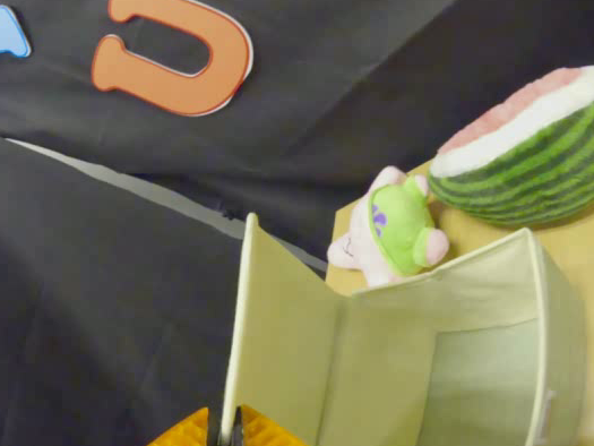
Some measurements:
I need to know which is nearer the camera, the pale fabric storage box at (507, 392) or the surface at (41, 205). the pale fabric storage box at (507, 392)
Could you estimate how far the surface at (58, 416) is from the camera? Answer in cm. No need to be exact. 65 cm
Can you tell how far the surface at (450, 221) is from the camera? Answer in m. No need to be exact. 0.53 m
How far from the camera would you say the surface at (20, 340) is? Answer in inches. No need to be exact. 26 in
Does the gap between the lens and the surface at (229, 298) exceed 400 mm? yes
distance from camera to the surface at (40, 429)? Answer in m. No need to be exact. 0.59 m
